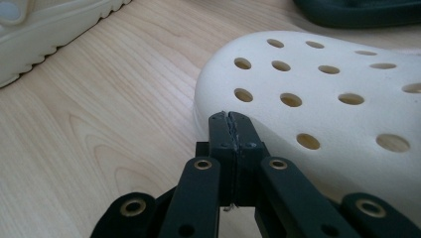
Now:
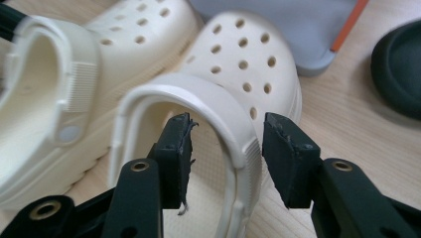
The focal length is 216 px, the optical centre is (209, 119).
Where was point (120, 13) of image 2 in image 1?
out of view
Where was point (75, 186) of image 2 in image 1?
[23, 77]
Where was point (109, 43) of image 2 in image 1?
out of view
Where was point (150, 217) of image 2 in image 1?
on the gripper
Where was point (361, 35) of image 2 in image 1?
out of view
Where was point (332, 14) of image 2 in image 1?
out of view
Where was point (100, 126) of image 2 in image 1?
[44, 19]
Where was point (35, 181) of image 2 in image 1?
out of view
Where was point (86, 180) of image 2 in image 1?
[34, 74]
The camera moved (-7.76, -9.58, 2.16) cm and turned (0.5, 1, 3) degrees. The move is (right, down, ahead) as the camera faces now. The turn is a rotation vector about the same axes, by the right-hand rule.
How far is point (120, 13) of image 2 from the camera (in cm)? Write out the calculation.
Same point in image 1: out of view, so can't triangulate
Estimated depth ≈ 20.2 cm
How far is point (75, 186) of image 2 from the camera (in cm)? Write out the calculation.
Same point in image 1: (23, 77)
Lens distortion: small
Without the rotation = (23, 77) rotated by (-0.5, -1, -3) degrees = (15, 88)
Parallax in y = 88 − 186 = -98 px
Pixels from centre = 88 − 119 = -31 px
Depth = (focal length × move down − pixels from centre × move ahead) ÷ parallax = (216 × (-9.58) − (-31) × 2.16) ÷ (-98) = (-2069.28 − (-66.96)) ÷ (-98) = -2002.32 ÷ (-98) = 20.4 cm
